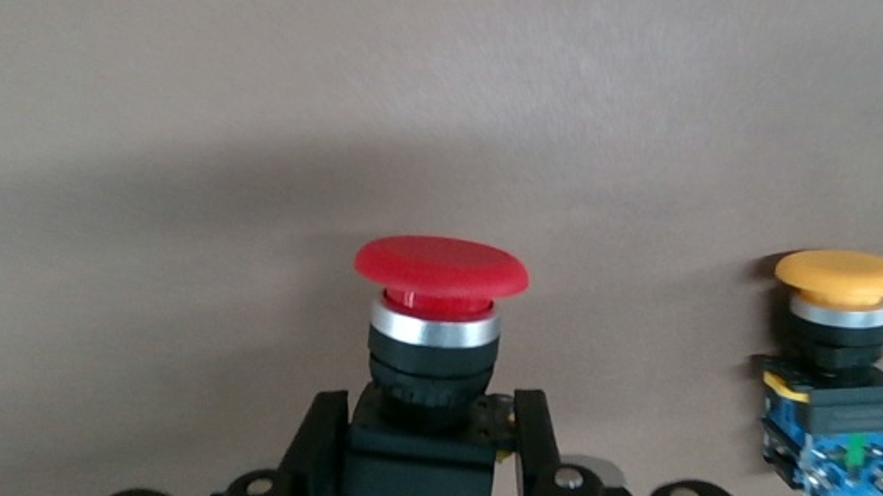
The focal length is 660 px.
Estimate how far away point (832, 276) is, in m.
0.204
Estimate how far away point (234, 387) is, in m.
0.218
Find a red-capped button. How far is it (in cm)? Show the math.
Pixel: (437, 276)
Opposite edges: (361, 272), (527, 284)
Apparent size = sqrt((527 - 361)**2 + (284 - 272)**2) = 166 px
Physical size ~ 3.7 cm
Distance from the camera = focal length * physical size / apparent size = 660 * 3.7 / 166 = 14.7 cm
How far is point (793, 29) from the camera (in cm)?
22.1
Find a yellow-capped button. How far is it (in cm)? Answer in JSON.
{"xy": [841, 280], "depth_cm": 20.2}
